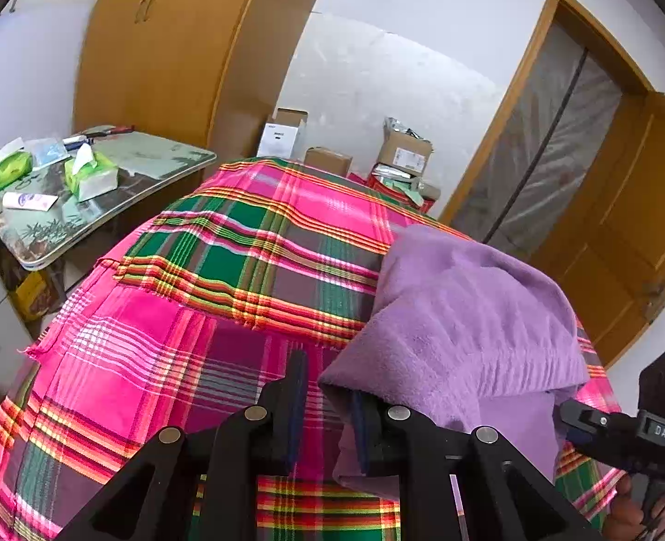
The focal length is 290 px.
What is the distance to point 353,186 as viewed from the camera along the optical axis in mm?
475

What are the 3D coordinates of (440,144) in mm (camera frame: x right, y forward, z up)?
(497, 1162, 583)

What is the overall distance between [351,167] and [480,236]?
3.165 feet

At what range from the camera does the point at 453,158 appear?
3.886ft

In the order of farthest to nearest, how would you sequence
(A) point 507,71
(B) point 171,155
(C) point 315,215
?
(A) point 507,71 → (B) point 171,155 → (C) point 315,215

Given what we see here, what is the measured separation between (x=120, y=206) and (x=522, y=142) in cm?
181.9

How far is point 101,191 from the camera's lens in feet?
1.375

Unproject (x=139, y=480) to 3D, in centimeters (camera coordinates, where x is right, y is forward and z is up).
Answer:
(-4.9, 4.5, -5.2)

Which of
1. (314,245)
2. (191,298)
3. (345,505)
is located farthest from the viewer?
(314,245)

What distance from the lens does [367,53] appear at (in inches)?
38.92

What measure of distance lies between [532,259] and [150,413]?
2.111 metres

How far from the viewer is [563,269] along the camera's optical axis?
4.112 feet

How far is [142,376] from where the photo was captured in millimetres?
130

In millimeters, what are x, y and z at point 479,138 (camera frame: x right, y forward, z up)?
(679, 1104, 620)

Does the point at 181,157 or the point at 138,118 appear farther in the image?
the point at 138,118

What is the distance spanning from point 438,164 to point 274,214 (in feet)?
3.816

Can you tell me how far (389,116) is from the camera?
1142mm

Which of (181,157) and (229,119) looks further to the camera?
(229,119)

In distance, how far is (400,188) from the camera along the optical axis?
1.057 m

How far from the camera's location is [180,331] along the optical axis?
16.5cm

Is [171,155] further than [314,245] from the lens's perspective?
Yes

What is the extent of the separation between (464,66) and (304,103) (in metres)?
0.765

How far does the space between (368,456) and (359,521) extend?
0.100 m
